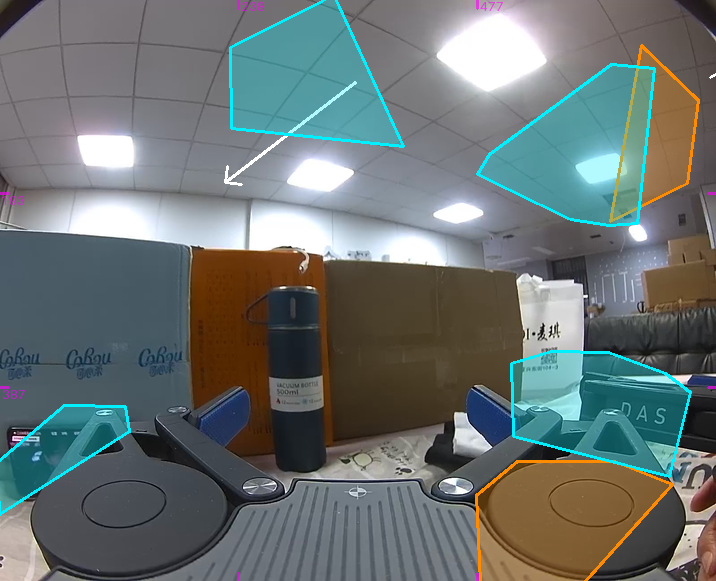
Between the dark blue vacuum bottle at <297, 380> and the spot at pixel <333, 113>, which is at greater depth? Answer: Given the dark blue vacuum bottle at <297, 380> and the spot at pixel <333, 113>, the farther one from the lens is the spot at pixel <333, 113>.
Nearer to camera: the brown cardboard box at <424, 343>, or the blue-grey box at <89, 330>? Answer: Of the brown cardboard box at <424, 343> and the blue-grey box at <89, 330>, nearest the camera position is the blue-grey box.
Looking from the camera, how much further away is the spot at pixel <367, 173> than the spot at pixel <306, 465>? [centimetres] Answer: The camera's distance to the spot at pixel <367, 173> is greater than its distance to the spot at pixel <306, 465> by 316.6 cm.
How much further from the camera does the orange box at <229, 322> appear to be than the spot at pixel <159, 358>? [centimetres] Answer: From the viewpoint, the orange box at <229, 322> is farther than the spot at pixel <159, 358> by approximately 7.8 cm.
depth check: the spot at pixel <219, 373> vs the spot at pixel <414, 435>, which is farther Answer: Checking the spot at pixel <219, 373> against the spot at pixel <414, 435>, the farther from the camera turns out to be the spot at pixel <414, 435>.
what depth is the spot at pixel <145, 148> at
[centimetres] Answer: The depth of the spot at pixel <145, 148> is 245.2 cm.
